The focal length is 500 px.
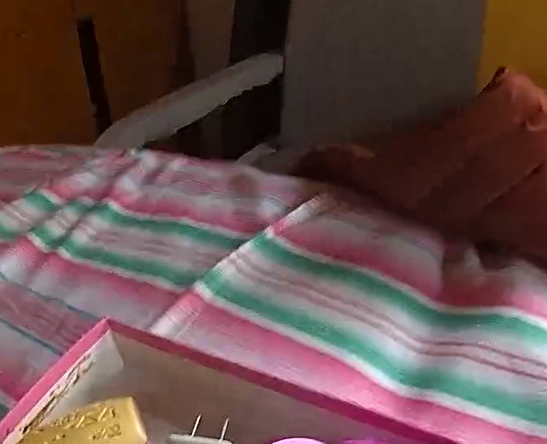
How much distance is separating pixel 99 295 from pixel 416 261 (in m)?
0.204

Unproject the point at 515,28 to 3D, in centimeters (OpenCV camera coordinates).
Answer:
(35.9, -33.8, 70.1)

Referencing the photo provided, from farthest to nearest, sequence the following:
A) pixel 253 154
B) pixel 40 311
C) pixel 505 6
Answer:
pixel 253 154
pixel 505 6
pixel 40 311

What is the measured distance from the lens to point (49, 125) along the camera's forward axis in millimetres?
1073

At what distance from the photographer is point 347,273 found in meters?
0.287

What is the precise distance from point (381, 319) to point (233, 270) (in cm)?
9.5

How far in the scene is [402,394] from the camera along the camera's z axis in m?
0.210

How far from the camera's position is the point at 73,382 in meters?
0.221

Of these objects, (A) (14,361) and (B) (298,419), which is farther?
(A) (14,361)

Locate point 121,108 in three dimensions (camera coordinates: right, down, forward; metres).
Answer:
(-0.400, -0.311, 1.249)

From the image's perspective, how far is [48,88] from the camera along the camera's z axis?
3.444ft

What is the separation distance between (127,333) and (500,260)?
8.47 inches

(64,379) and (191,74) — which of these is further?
(191,74)

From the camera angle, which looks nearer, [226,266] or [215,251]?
[226,266]

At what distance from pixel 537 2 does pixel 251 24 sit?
1.930 ft

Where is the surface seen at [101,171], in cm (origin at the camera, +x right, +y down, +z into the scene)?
(-17.3, -5.8, 48.4)

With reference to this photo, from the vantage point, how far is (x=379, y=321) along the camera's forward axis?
25.3 centimetres

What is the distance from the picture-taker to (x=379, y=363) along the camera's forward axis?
0.228 meters

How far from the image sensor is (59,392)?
8.43 inches

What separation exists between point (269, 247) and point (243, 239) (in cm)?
2.7

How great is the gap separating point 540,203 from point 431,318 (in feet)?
0.306

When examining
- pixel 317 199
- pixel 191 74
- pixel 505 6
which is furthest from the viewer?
pixel 191 74

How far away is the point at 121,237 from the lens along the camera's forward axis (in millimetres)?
375
